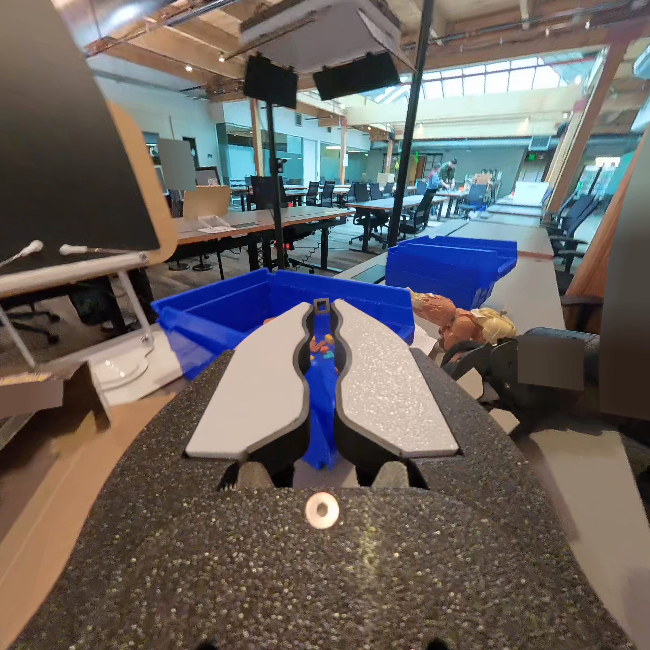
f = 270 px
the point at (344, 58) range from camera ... 25 inches
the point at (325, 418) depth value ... 10 inches
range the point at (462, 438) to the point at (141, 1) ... 179 inches
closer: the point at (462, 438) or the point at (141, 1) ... The point at (462, 438)
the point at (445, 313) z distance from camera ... 19 inches
